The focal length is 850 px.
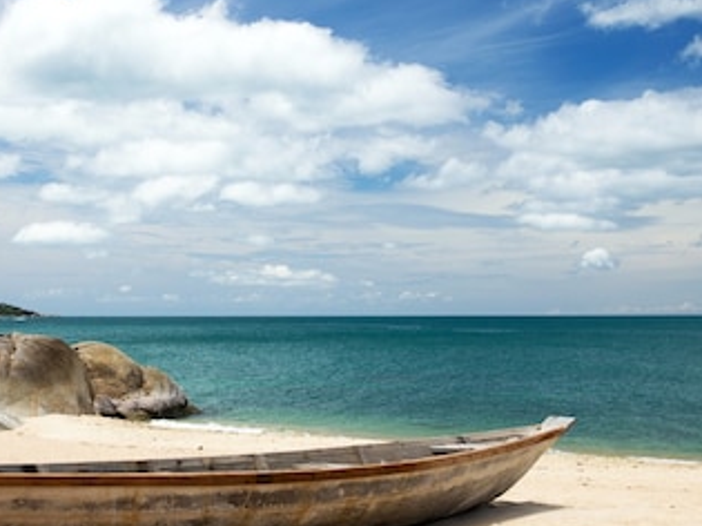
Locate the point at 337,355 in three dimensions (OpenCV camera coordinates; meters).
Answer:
(-1.11, 6.92, 63.39)

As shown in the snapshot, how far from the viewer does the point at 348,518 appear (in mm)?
8098

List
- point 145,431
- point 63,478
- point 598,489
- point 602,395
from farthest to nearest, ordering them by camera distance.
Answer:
point 602,395
point 145,431
point 598,489
point 63,478

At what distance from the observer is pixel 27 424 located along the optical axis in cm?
1964

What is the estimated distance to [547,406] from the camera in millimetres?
31728

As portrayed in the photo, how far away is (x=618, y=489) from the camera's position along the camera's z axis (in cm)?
1394

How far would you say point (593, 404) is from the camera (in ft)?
106

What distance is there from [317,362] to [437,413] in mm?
26754

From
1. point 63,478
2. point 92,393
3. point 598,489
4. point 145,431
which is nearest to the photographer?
point 63,478

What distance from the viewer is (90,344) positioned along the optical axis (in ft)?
91.6

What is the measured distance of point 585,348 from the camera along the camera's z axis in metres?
75.8

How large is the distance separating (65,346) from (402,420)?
34.6 feet

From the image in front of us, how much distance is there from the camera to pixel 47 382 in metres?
21.6

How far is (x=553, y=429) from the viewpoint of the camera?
36.9 feet

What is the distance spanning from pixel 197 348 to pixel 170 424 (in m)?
50.0

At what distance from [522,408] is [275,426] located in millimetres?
10381

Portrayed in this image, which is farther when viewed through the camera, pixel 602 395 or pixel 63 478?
pixel 602 395

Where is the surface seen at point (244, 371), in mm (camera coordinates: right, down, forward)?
(-5999, 6069, 46981)

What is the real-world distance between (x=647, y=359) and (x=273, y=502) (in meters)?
55.9

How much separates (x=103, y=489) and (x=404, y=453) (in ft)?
16.0

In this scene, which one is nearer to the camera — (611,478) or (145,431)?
(611,478)

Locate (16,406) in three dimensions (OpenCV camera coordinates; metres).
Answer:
(-8.51, 3.67, 20.62)

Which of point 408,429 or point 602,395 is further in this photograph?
point 602,395
